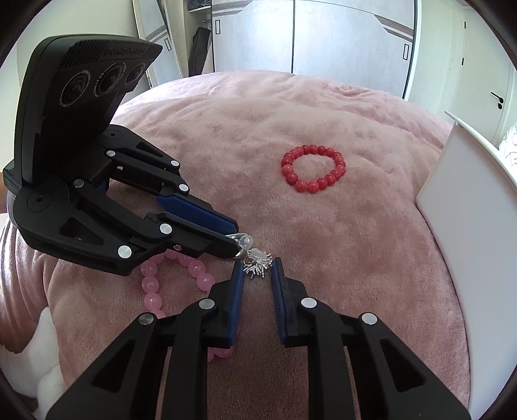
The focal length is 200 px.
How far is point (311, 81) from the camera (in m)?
0.348
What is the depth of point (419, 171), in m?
0.181
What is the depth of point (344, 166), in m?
0.171
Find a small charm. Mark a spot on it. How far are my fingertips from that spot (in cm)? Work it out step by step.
Where the fingertips would meet: at (260, 269), depth ≈ 12.9 cm
Small charm: at (257, 261), depth ≈ 12.3 cm
Ahead = object depth - fingertip depth = 12.3 - 12.9 = -0.6 cm
Right of the fingertips ≈ -0.2 cm
Down from the fingertips ≈ -0.7 cm
Total distance = √(ahead² + right² + down²) = √((-0.6)² + (-0.2)² + (-0.7)²) = 0.9 cm
